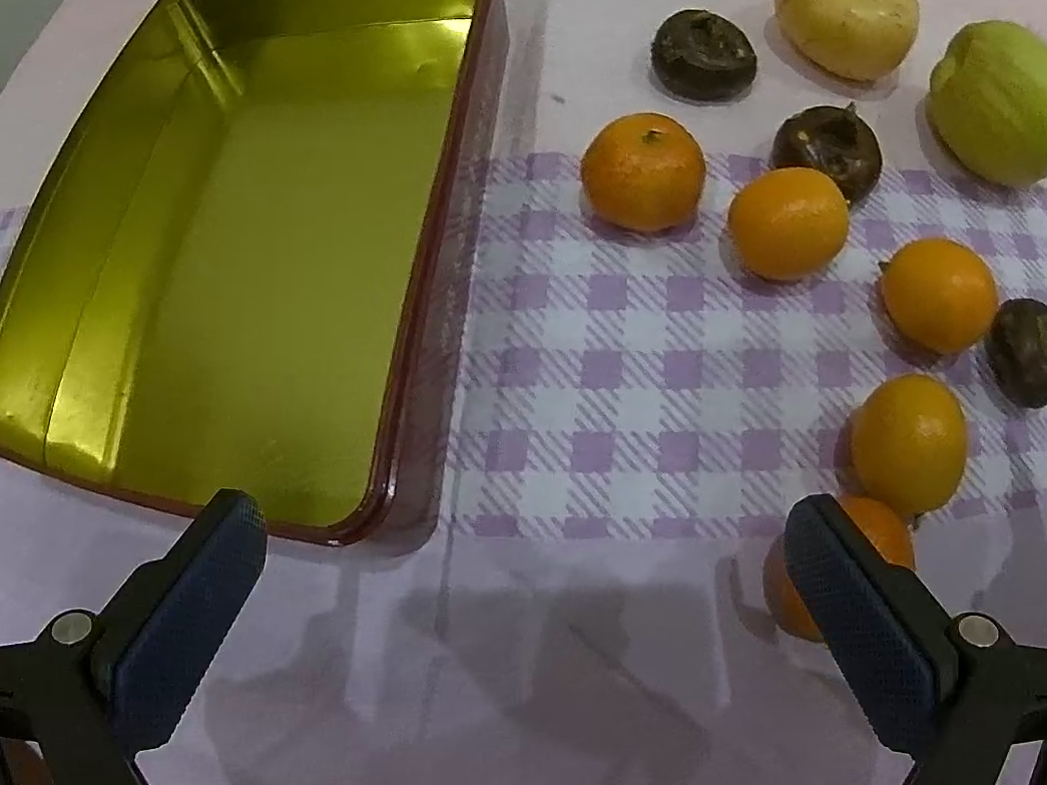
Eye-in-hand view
[request] Find the depth of the green fruit seen at (1001,100). [m]
[reply] Approx. 0.166 metres
[request] how wide the orange seen at (645,163) is? [m]
[reply] Approx. 0.040 metres
[request] Which sits in front relative to the camera, the yellow fruit seen at (907,435) or the orange seen at (645,163)?
[reply] The yellow fruit
